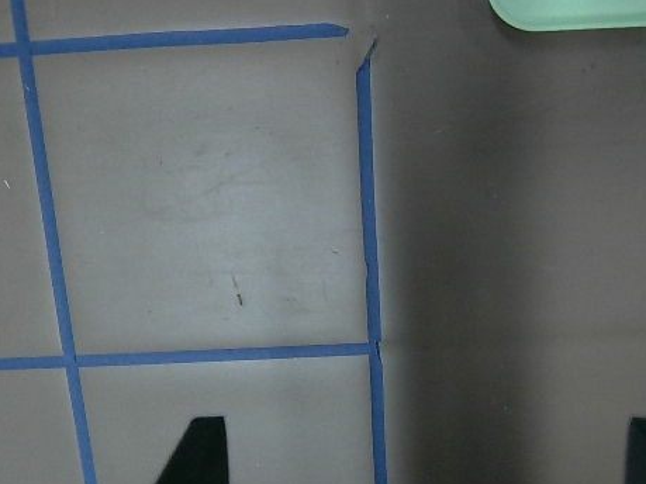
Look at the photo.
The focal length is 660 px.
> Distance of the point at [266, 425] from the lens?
54.2 cm
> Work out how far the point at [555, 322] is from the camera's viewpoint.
50.0 cm
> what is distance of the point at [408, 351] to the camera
51.5 cm
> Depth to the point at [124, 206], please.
50.5 cm
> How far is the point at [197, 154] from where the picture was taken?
49.0 cm
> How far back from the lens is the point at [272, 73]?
47.1 cm
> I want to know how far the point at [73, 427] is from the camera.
55.7 cm
